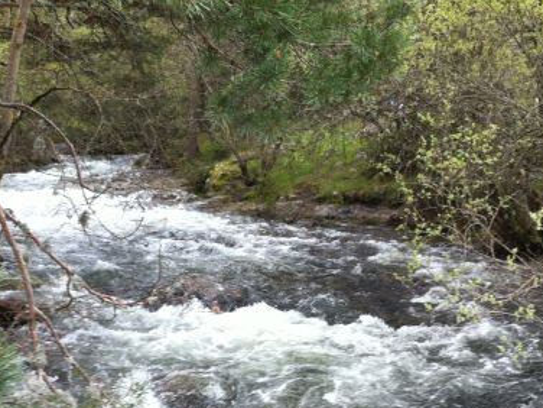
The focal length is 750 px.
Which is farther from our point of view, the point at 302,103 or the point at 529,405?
the point at 529,405

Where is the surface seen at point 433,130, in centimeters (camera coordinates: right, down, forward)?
(279, -125, 1309)

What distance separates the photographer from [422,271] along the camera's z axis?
12.1m

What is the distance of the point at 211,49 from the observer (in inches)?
245

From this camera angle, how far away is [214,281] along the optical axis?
37.6 feet

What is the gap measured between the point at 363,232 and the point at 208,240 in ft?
10.3

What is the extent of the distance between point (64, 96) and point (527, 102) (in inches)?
296

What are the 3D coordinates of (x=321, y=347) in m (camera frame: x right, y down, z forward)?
(0.61, 1.77, 9.23)

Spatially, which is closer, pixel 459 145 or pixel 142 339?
pixel 142 339

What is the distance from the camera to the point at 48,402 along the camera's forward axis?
11.2 ft

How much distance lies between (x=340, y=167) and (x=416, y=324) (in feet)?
28.0

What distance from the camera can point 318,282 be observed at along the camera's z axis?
11.9 meters

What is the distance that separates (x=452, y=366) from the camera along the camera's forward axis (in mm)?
8555

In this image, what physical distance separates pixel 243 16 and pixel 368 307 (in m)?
6.25

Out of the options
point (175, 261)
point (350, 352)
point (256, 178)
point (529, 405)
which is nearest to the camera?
point (529, 405)

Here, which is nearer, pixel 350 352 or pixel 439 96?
pixel 350 352

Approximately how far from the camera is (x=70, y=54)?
31.8ft

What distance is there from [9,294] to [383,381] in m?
4.94

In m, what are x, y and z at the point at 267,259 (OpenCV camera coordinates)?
(-0.07, 0.99, 13.27)

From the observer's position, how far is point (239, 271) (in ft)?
40.7

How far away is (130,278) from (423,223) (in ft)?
17.1

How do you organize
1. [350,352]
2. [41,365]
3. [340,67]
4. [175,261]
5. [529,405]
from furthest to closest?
[175,261] > [350,352] > [529,405] > [340,67] > [41,365]

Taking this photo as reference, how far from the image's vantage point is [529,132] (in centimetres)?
1073
